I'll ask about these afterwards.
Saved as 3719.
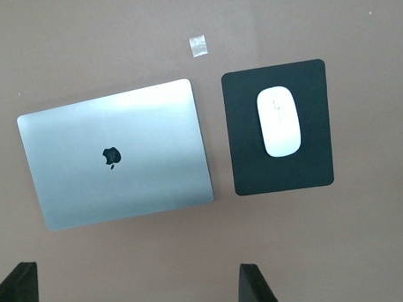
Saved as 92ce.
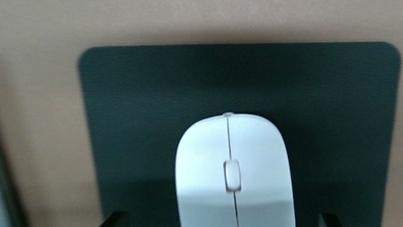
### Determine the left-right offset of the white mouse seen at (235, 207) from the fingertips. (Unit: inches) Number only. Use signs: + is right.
0.2

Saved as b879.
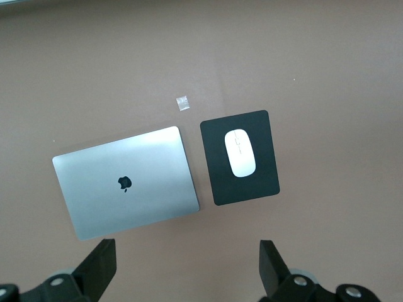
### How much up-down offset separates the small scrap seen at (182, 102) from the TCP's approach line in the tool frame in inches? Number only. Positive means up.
5.7

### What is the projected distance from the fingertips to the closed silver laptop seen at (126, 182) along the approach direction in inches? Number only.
15.9

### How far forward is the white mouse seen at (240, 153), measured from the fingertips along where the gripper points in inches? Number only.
16.4

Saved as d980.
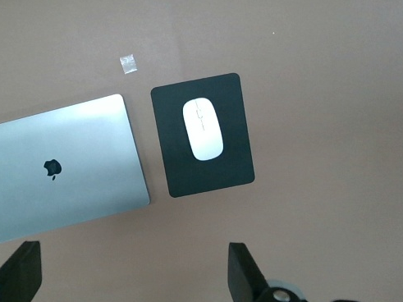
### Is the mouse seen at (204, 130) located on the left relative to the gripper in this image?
no

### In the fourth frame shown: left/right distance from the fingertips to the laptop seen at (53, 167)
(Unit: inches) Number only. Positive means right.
-6.8

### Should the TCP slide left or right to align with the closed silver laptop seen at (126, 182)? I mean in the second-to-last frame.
left

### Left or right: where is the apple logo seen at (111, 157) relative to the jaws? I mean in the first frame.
left

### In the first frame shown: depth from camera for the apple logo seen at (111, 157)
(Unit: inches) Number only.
22.7

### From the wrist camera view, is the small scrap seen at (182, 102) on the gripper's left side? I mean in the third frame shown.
yes

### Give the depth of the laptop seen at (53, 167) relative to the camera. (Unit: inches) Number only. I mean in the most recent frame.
22.4

